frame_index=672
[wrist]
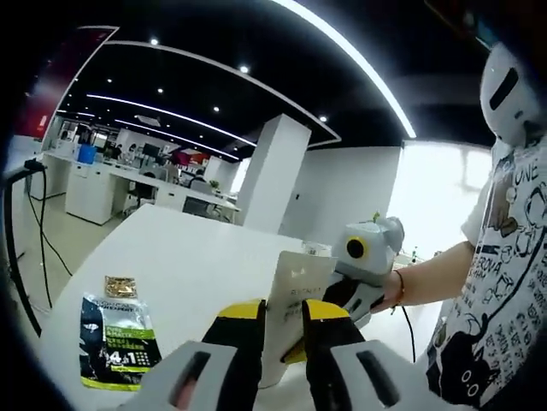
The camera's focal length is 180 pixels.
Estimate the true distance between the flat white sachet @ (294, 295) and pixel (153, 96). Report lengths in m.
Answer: 4.96
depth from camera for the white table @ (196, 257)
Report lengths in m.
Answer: 0.47
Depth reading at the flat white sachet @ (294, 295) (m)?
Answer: 0.11
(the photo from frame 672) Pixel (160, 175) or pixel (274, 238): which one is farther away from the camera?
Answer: pixel (160, 175)
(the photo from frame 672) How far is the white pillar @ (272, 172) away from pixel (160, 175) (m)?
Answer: 2.25
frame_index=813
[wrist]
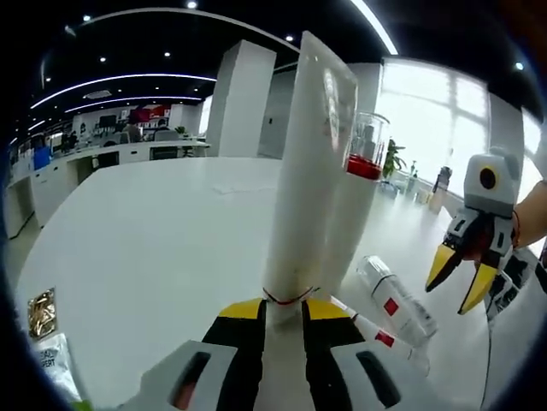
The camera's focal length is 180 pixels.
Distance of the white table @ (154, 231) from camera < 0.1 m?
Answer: No.
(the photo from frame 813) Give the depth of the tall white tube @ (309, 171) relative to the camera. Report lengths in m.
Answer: 0.08
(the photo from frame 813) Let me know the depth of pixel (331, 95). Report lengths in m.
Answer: 0.06
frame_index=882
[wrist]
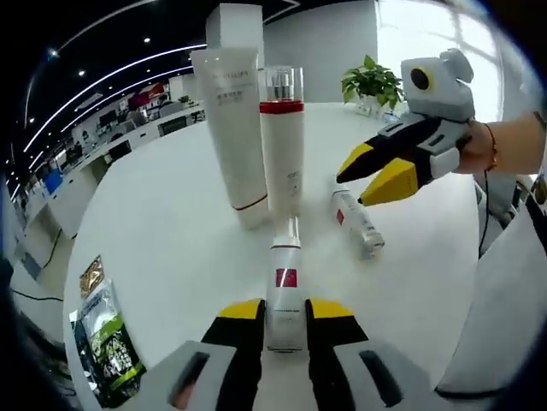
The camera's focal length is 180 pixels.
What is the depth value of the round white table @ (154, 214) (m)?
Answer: 0.24
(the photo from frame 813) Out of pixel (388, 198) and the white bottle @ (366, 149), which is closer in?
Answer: white bottle @ (366, 149)
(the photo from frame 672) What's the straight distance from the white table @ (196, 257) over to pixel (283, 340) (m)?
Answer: 0.44
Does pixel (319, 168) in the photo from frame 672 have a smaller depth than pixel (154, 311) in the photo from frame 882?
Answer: No.
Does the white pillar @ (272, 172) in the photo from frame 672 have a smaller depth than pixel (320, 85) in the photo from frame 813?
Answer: No.
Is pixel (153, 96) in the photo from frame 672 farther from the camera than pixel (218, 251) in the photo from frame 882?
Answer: Yes.
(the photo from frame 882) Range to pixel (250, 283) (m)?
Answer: 0.16
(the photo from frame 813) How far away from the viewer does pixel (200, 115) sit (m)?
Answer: 4.53
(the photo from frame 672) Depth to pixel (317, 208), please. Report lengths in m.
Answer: 3.24
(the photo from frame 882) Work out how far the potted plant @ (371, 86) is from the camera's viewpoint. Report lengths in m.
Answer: 0.69
